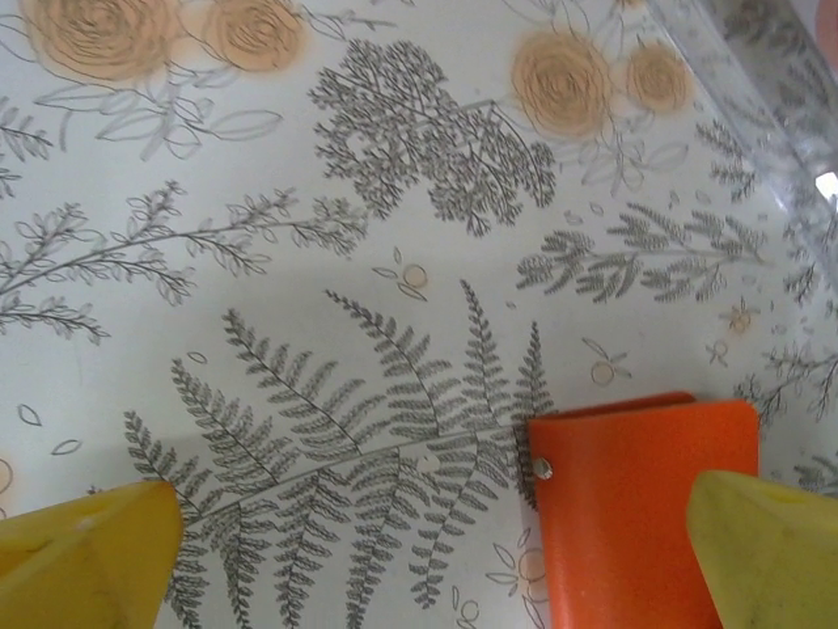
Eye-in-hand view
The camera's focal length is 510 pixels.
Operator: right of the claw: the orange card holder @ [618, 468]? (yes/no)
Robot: yes
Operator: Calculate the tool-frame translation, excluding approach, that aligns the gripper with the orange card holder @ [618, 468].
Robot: It's 2.2 in right and 1.4 in down in the gripper's frame.
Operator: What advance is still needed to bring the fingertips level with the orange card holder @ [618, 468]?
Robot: 1.9 in ahead.
